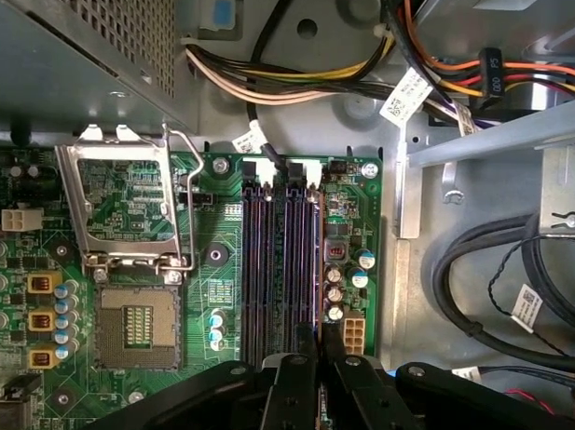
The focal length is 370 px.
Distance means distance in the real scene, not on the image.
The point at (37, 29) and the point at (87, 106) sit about 63 mm from each other.
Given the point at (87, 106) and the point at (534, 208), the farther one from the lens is the point at (534, 208).
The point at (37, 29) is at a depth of 68 mm.
